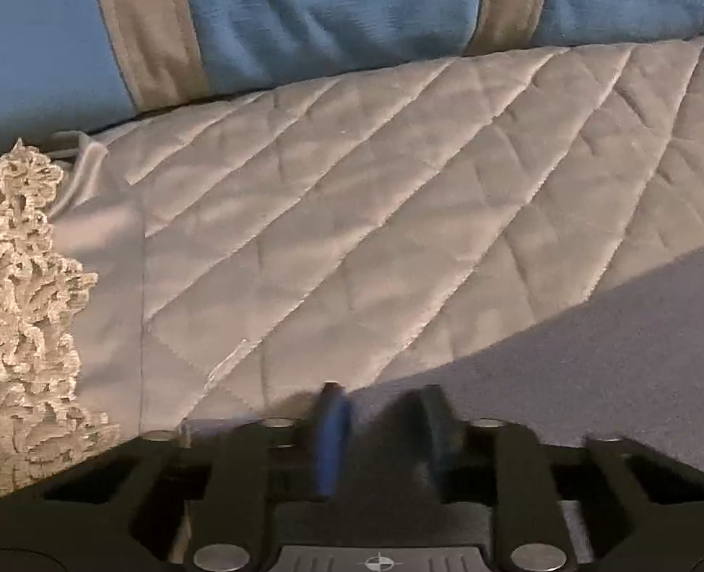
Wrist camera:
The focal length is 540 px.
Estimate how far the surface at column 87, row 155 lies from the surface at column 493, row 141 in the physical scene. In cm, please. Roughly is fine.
20 centimetres
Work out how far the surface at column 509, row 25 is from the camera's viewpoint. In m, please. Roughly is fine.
0.28 metres
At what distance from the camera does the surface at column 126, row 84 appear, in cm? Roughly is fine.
26 centimetres
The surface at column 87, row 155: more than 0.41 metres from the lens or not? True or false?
false
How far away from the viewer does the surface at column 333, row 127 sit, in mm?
263 millimetres
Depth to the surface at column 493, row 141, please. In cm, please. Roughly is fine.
24 centimetres
